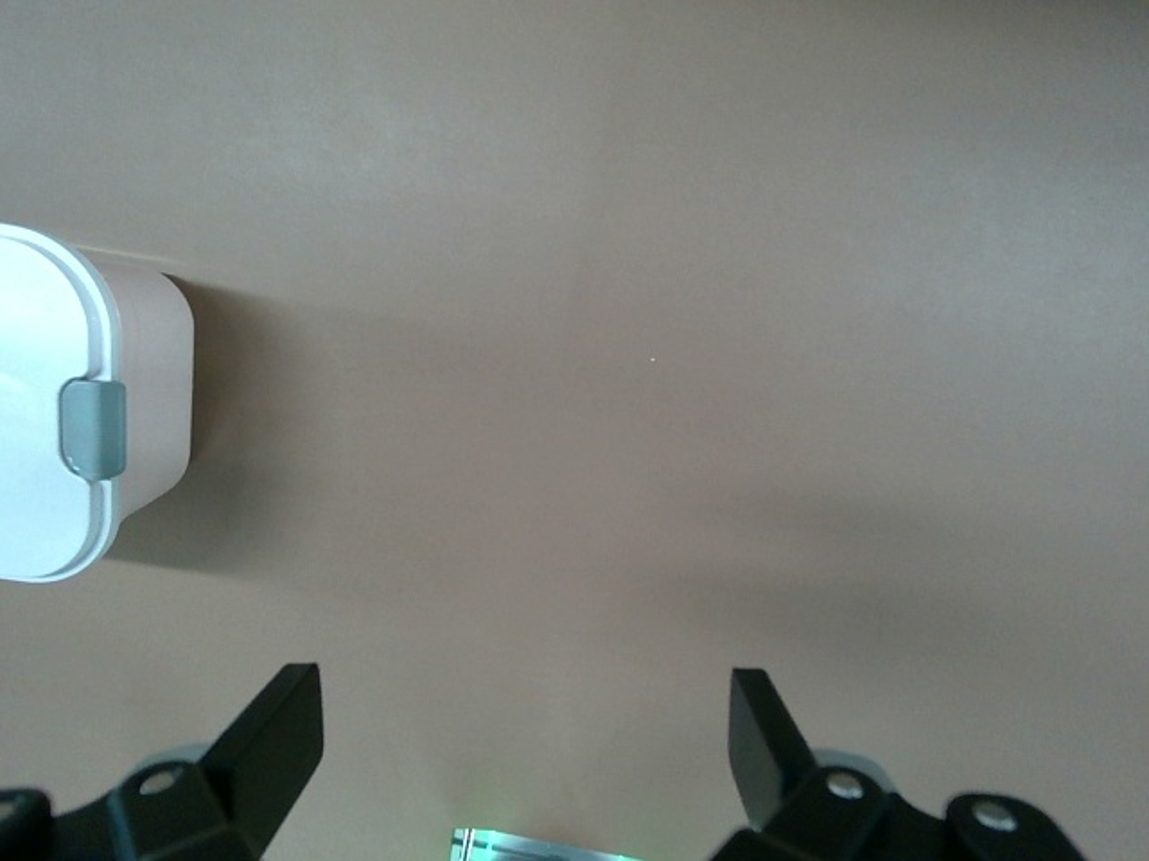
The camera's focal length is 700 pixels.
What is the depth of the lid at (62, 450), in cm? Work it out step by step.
True span ≈ 21.7 cm
Edge pixels: (62, 244), (62, 578)
Span in the image = 578 - 244 = 334 px
Distance = focal length * true span / span in the image = 700 * 21.7 / 334 = 45.5 cm
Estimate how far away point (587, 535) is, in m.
0.60
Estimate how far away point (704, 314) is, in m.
0.56
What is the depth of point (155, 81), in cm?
53.8
